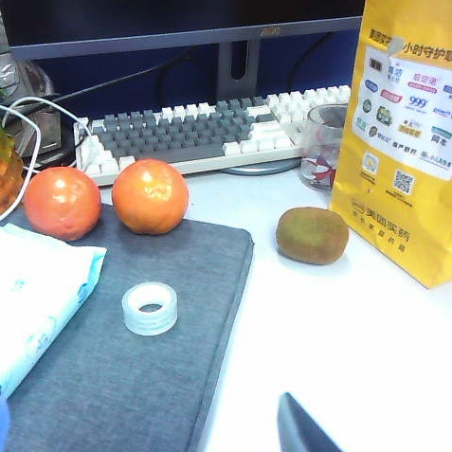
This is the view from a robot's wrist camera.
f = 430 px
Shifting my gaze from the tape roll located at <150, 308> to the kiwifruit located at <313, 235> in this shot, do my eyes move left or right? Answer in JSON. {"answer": "right"}
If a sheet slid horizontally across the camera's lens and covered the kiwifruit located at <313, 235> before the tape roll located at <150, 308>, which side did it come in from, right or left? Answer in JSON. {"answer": "right"}
